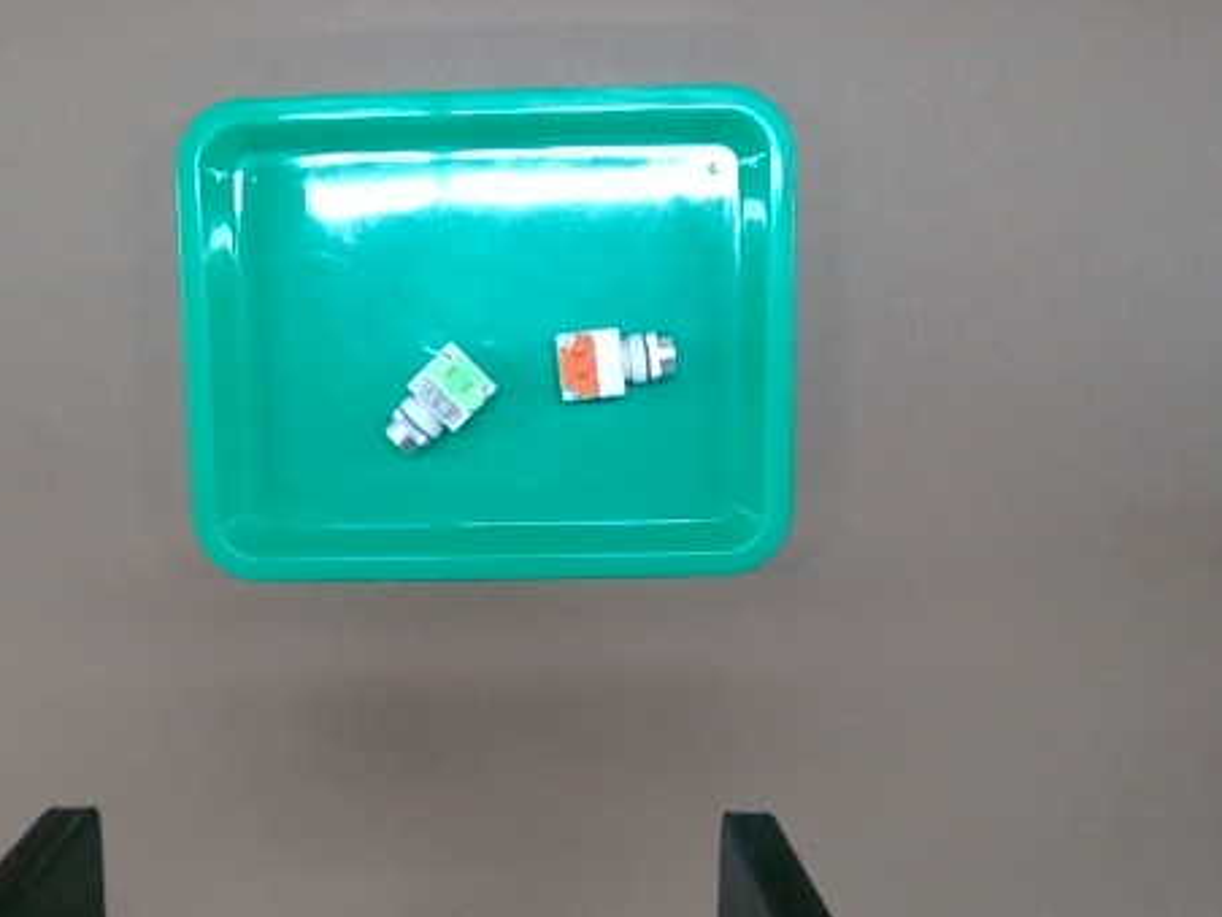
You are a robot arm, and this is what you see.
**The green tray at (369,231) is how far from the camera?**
about 59.1 centimetres

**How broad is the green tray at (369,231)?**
about 32.9 centimetres

